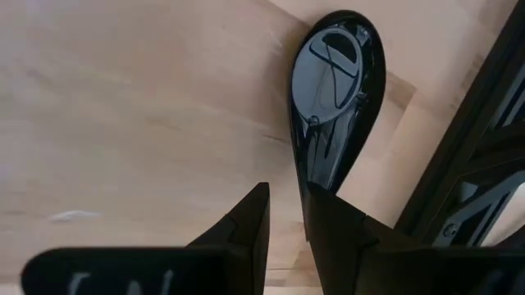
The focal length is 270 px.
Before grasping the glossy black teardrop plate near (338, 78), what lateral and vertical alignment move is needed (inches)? 0.9 to the right and 1.8 up
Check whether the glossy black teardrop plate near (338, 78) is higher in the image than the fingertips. yes
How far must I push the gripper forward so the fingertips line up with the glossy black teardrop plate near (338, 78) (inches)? 1.0
